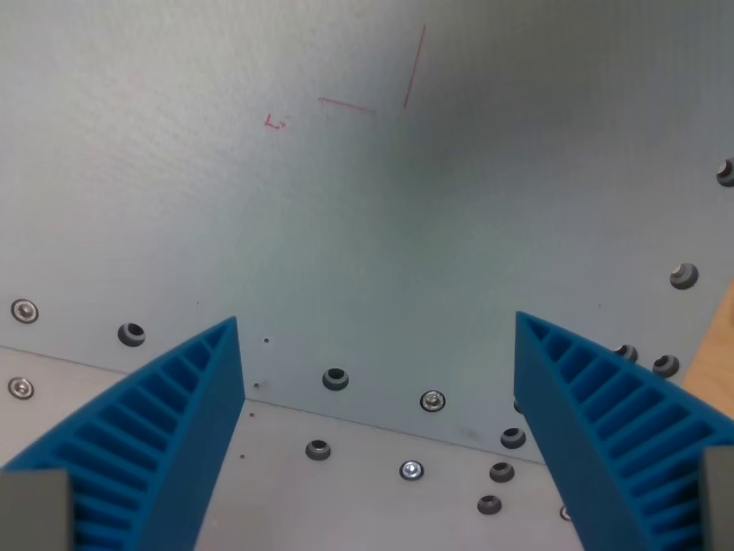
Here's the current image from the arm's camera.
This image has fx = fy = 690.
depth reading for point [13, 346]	18.7 in.
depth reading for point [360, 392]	19.4 in.
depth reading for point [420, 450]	20.3 in.
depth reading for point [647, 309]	18.3 in.
